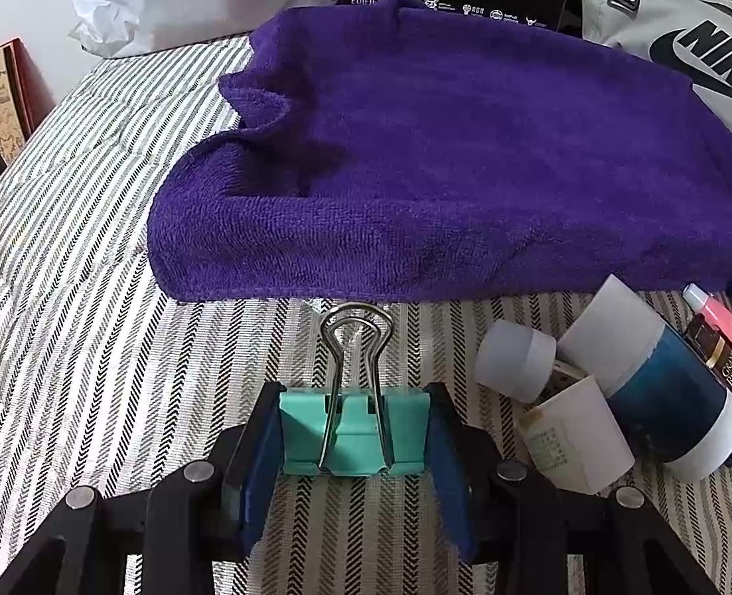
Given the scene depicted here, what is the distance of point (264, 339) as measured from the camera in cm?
13.5

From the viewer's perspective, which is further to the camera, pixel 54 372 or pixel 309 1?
pixel 309 1

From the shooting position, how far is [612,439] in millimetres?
95

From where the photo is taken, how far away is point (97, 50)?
0.829ft

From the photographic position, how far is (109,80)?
24.7 cm

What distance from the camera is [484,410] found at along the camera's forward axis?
126 millimetres

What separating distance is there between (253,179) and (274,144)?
0.020 metres

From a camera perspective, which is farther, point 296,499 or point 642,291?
point 642,291

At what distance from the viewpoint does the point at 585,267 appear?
13.5 centimetres

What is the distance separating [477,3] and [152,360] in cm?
37.5

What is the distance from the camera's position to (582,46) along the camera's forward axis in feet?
0.773

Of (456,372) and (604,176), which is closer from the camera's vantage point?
(456,372)

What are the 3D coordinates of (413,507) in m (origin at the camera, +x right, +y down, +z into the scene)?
(0.014, 0.061, 0.107)

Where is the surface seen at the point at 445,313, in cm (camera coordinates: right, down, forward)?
(2.9, 0.6, 14.5)

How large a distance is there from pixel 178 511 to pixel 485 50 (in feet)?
1.003

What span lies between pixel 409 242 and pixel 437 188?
0.061 m

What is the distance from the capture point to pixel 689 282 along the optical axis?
148 mm
